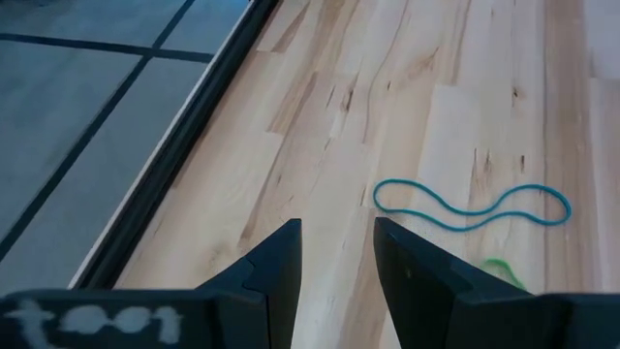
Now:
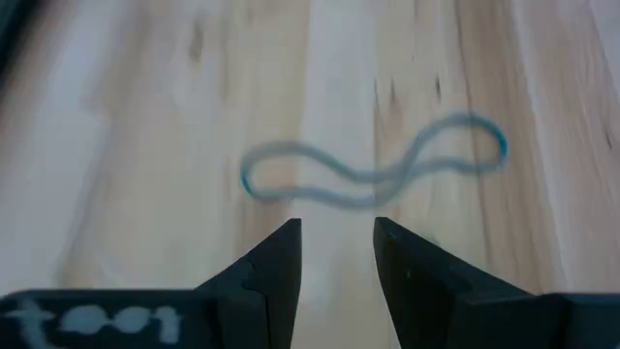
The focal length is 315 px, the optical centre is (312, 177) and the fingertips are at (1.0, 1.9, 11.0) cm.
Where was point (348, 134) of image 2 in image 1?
[451, 180]
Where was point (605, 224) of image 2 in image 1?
out of view
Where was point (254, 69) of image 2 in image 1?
[387, 125]
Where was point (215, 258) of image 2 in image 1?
[344, 247]
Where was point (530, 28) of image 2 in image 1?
[603, 134]
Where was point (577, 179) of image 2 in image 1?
out of view
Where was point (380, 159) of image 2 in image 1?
[472, 202]
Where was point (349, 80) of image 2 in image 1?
[456, 145]
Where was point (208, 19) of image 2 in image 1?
[358, 86]
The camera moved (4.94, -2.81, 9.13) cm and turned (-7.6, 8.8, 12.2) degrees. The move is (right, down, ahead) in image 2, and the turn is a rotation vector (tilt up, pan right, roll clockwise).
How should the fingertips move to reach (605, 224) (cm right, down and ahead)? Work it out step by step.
Same point in image 1: out of view, so can't triangulate
Estimated depth: about 15.0 cm
Right of the camera: about 14.2 cm
Down from the camera: about 2.3 cm
Offset = (right, down, depth) - fingertips = (14.2, 2.3, 15.0) - (1.0, 1.9, 11.0) = (13.2, 0.4, 4.0) cm
Between the fingers? no
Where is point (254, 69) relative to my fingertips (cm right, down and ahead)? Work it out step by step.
Same point in image 1: (387, 125)
Lens distortion: small
With the camera's turn undone = (387, 125) rotated by (7.6, -8.8, -12.2) degrees = (322, 73)
Shift in x = 322 - 254 = 68 px
Pixels from centre = 322 - 312 = 10 px
Depth = (focal length * move right - pixels from centre * move ahead) / shift = (315 * 4.94 - 10 * 9.13) / 68 = (1556.1 - 91.3) / 68 = 1464.8 / 68 = 21.5 cm
Right of the camera = (x - centre x) * depth / focal length = (254 - 312) * 21.5 / 315 = -4.0 cm
Down from the camera = (y - centre y) * depth / focal length = (69 - 177) * 21.5 / 315 = -7.4 cm
Offset = (right, down, depth) - fingertips = (-4.0, -7.4, 21.5) - (1.0, 1.9, 11.0) = (-5.0, -9.3, 10.5) cm
Between the fingers? no
